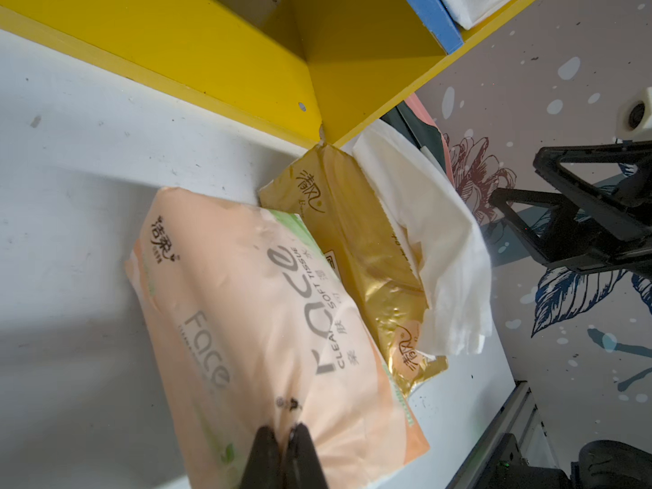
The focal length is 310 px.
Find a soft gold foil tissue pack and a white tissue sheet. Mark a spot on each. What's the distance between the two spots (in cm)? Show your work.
Soft gold foil tissue pack: pixel (322, 189), depth ≈ 19.5 cm
White tissue sheet: pixel (422, 202), depth ≈ 17.6 cm
Offset in the image plane ≈ 5.6 cm
Depth offset = 19.5 - 17.6 = 1.9 cm
Straight-line distance = sqrt(offset in the image plane^2 + depth offset^2) = sqrt(5.6^2 + 1.9^2) = 5.9 cm
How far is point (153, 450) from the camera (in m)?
0.142
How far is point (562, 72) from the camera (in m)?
0.559
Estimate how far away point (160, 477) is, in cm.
14.1
